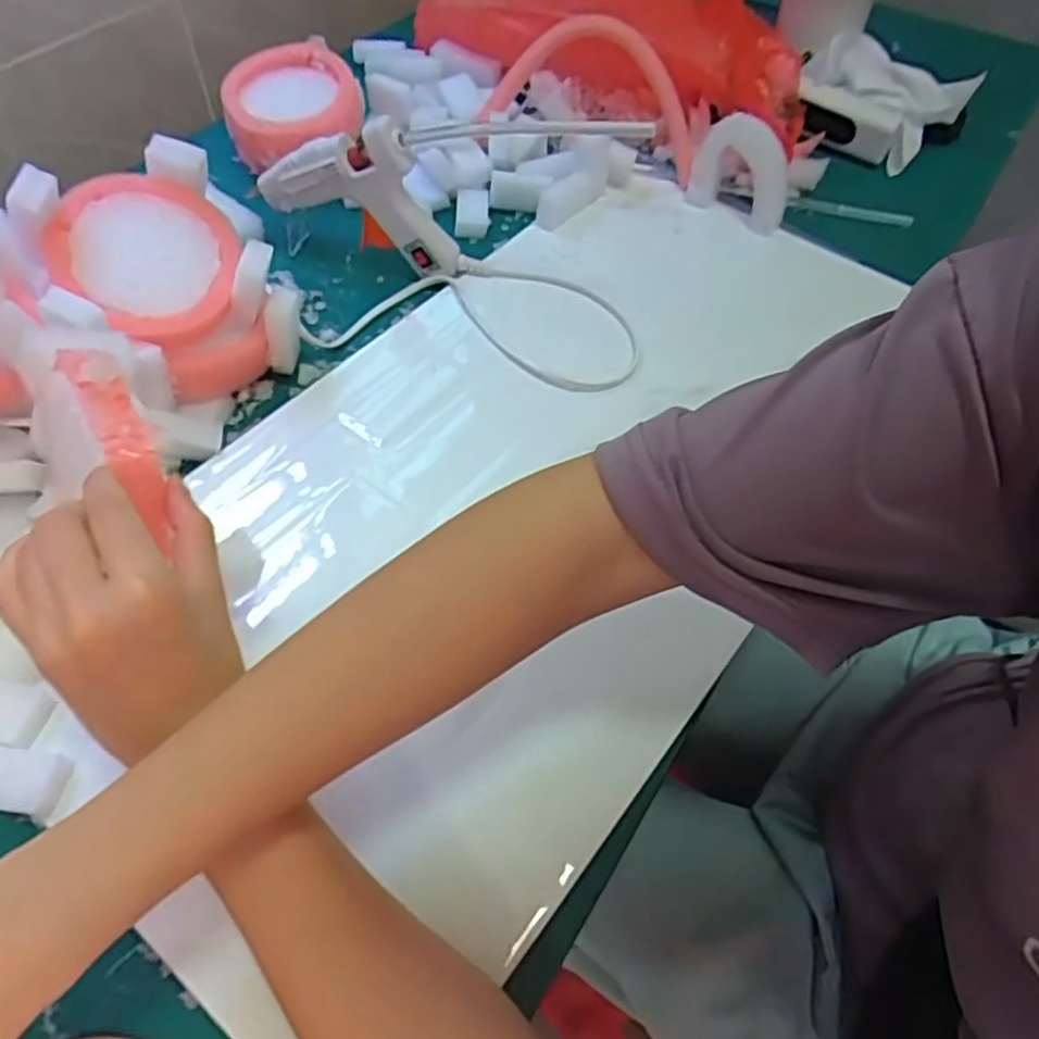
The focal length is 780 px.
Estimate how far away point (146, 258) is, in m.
0.41
